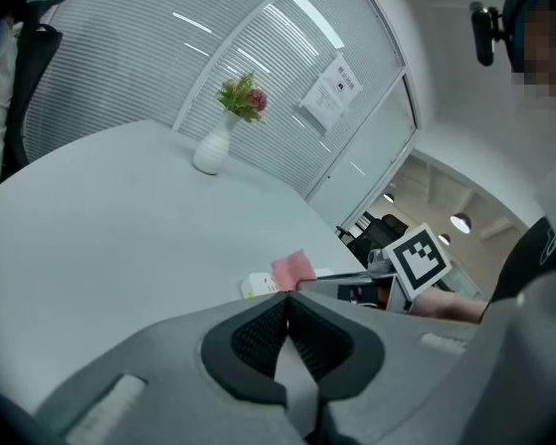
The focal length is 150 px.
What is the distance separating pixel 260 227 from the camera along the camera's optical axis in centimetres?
37.9

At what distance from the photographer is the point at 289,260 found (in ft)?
0.725

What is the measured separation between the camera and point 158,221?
0.680ft

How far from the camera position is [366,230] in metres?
1.674

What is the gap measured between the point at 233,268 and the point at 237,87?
1.419 feet

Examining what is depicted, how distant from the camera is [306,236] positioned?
1.661ft

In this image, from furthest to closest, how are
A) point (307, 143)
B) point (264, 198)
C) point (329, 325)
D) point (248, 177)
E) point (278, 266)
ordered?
1. point (307, 143)
2. point (248, 177)
3. point (264, 198)
4. point (278, 266)
5. point (329, 325)

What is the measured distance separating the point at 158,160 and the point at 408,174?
5313 millimetres

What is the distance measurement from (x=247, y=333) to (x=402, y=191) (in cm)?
555.8

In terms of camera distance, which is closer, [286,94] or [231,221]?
[231,221]

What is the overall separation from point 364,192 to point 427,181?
3.347 m

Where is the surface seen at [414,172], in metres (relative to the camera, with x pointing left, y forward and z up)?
(-3.934, 3.227, 1.448)

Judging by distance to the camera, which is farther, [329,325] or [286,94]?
[286,94]

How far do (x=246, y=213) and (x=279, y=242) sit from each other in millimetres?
117

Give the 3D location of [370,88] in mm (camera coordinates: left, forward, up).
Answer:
(-729, 828, 1104)

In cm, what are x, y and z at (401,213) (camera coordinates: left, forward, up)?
(-387.8, 384.0, 26.5)

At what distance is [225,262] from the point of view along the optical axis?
9.02 inches

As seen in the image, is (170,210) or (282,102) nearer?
(170,210)

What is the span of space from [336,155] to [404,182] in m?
4.337

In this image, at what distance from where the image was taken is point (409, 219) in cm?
364.4

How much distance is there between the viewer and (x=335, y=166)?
124.7 centimetres

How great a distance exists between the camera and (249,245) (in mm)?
296

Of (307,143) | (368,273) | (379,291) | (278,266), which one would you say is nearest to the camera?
(379,291)
